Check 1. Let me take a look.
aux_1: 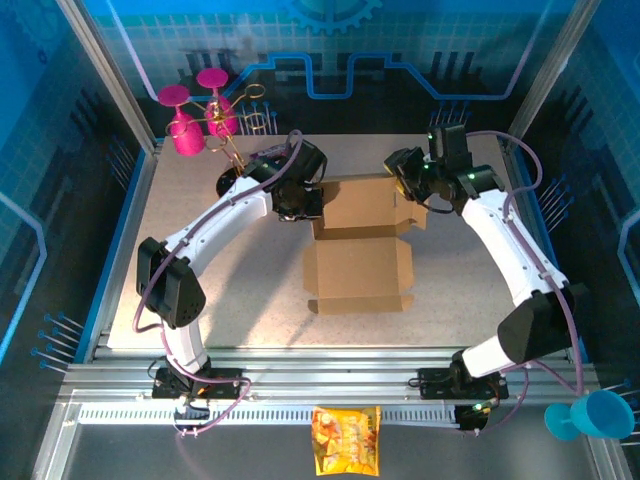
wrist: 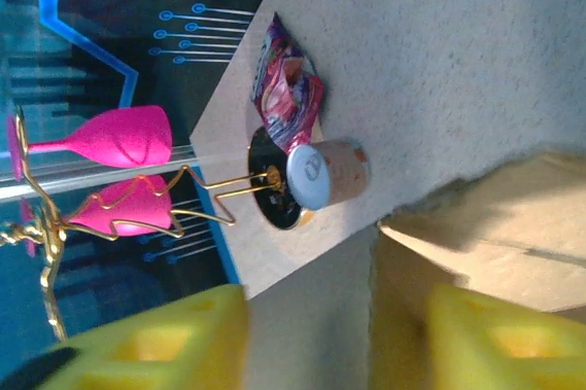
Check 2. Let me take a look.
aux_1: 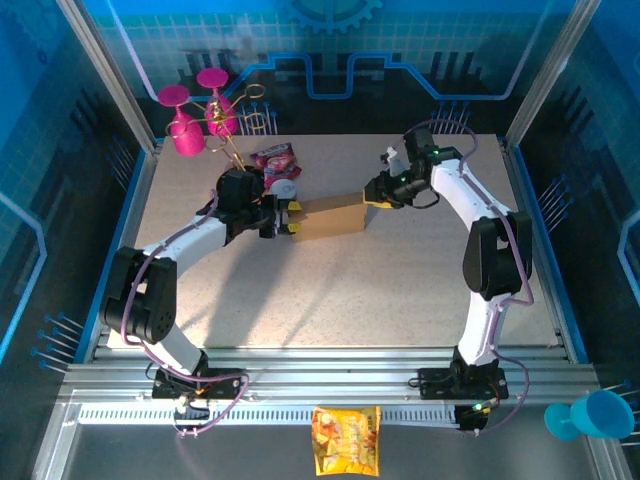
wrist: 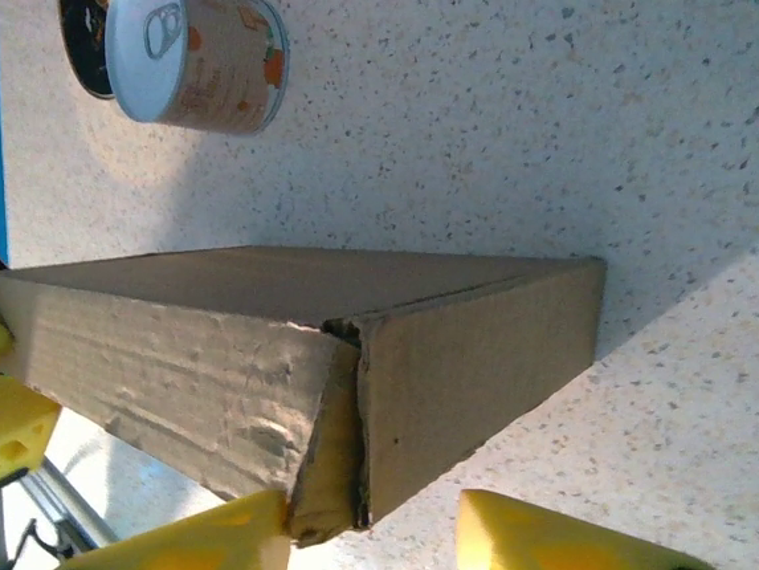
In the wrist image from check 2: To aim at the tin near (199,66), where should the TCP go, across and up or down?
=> 3.2 in left, 2.9 in up.
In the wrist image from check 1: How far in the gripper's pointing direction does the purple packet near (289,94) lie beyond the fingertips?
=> 16.4 in.
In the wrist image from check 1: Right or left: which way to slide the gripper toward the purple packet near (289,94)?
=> Left.
